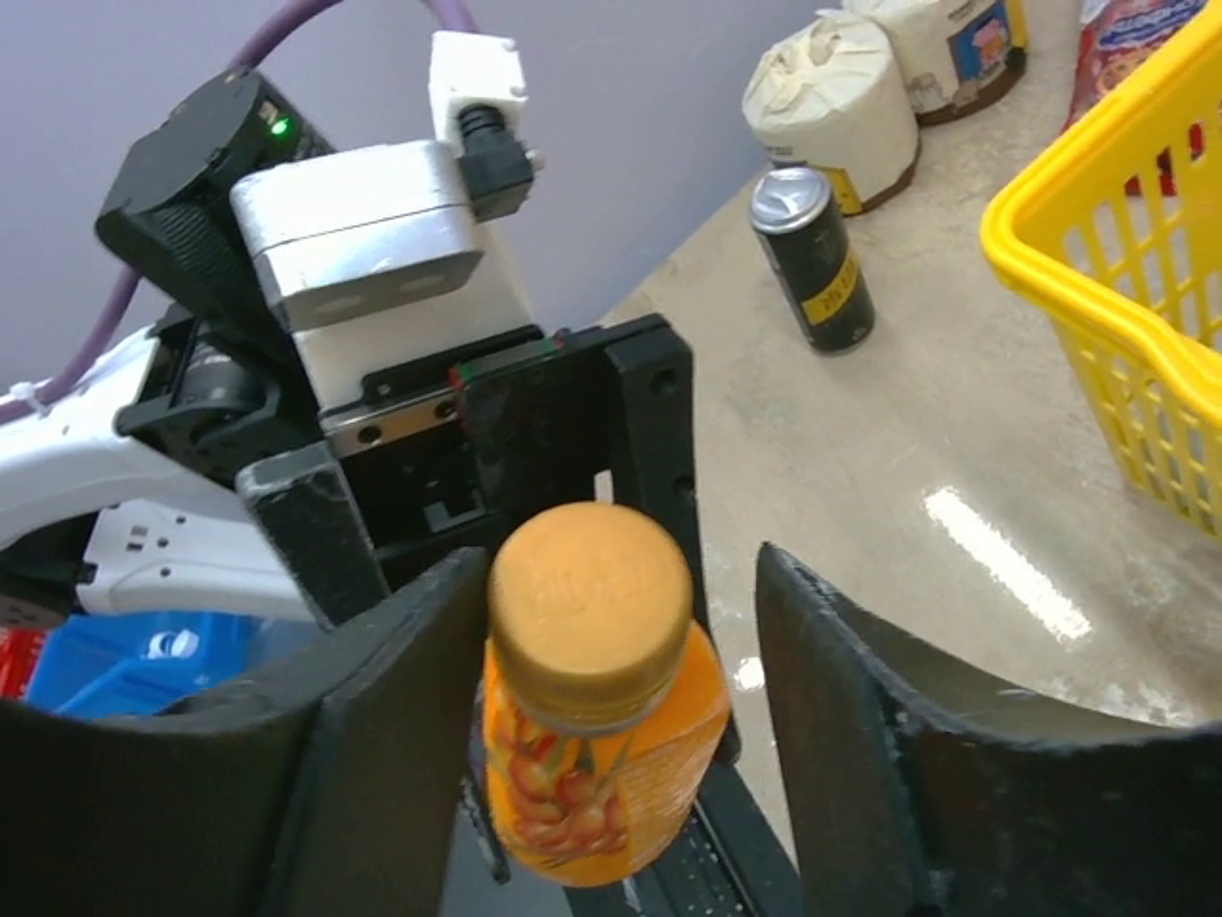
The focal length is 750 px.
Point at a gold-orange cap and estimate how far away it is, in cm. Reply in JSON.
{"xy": [592, 581], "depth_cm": 14.4}
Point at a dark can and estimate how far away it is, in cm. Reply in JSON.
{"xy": [795, 214], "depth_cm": 47.9}
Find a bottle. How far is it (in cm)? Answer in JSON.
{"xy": [604, 682], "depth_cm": 13.4}
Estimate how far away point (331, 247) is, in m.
0.138
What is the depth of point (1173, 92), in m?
0.282
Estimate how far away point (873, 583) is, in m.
0.501
